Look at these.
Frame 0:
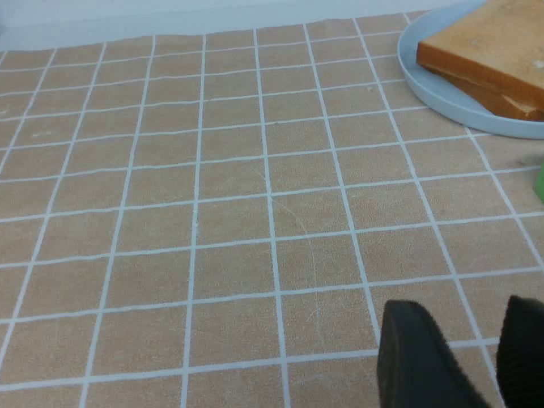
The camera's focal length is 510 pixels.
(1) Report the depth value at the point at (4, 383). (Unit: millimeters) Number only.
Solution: 252
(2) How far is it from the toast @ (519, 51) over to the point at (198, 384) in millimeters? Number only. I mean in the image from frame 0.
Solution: 317
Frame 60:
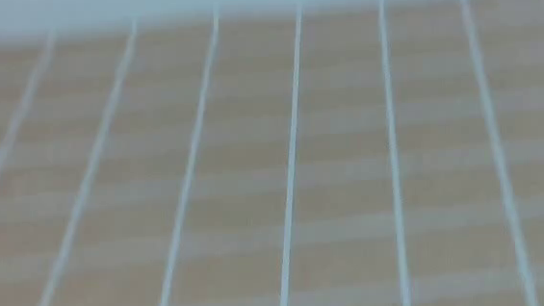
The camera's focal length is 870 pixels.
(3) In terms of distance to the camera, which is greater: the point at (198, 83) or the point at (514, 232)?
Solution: point at (198, 83)
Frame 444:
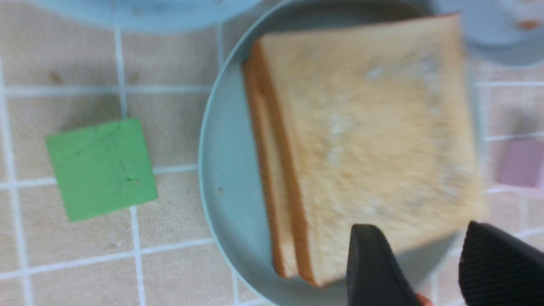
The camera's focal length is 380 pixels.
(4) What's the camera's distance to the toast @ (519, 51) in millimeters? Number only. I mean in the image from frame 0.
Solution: 374
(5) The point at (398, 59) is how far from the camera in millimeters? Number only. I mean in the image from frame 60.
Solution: 450
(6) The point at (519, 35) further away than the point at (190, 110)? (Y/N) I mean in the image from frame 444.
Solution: Y
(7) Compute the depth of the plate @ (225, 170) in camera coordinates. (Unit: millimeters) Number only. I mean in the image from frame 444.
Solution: 200
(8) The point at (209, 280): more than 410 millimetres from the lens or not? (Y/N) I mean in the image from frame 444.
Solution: N
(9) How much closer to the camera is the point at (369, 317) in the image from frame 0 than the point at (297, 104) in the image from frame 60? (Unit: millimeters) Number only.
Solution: 170
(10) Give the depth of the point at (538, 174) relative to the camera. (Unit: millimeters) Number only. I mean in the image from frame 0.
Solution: 332
